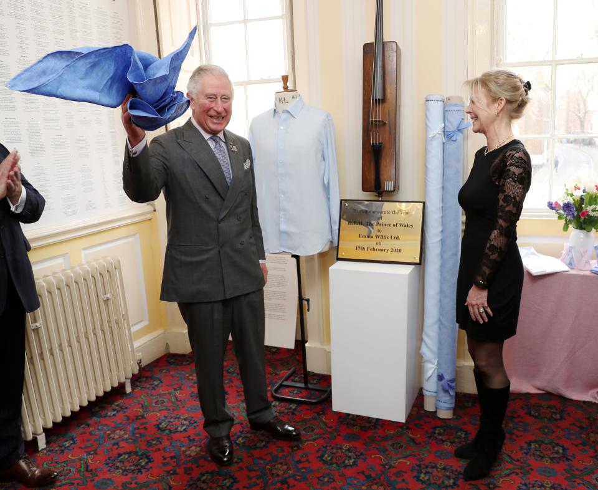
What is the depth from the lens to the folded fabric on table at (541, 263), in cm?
285.0
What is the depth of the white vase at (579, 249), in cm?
280.3
